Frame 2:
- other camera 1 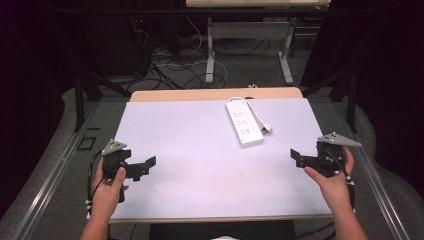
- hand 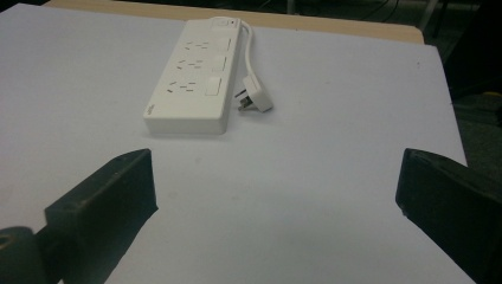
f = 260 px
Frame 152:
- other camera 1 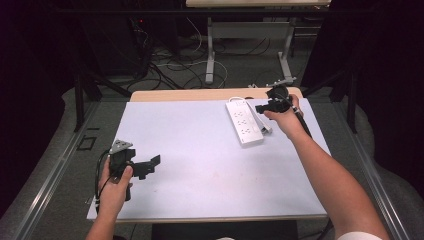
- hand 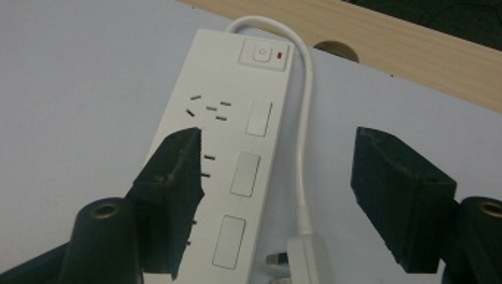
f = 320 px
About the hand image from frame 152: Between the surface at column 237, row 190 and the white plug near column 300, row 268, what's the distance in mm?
60 millimetres
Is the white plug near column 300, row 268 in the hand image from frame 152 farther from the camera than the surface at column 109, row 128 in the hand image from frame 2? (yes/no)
No
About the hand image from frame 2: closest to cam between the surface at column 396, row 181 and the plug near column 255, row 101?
The surface at column 396, row 181
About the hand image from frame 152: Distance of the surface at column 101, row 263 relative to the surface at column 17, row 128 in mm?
264 millimetres
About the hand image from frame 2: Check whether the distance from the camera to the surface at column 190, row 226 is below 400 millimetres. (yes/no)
Yes
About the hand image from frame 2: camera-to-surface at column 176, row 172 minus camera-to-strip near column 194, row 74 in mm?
-57 millimetres
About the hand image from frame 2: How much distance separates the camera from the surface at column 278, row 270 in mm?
192 millimetres
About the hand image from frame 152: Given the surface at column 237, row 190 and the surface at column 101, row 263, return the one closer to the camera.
The surface at column 101, row 263
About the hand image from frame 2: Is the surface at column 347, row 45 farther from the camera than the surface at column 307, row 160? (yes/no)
Yes
